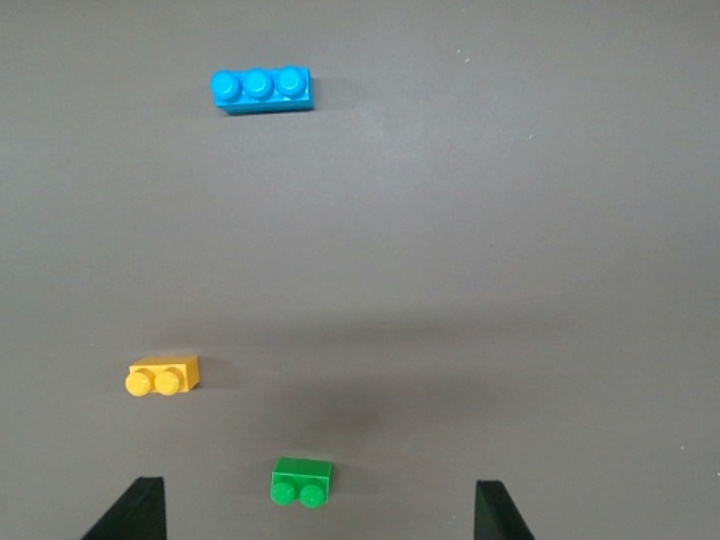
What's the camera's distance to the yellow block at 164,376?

I'd estimate 0.541 m.

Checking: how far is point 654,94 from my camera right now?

I'd say 0.541 m.

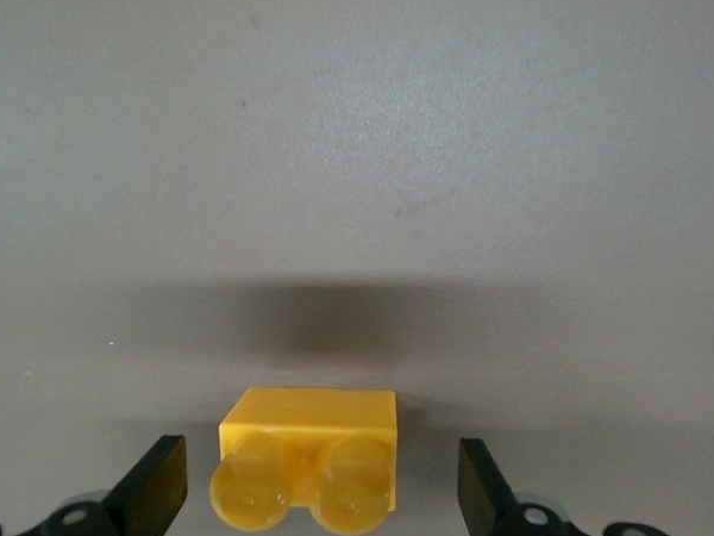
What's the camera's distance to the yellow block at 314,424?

I'd estimate 0.161 m.

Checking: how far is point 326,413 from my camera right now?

I'd say 0.170 m.

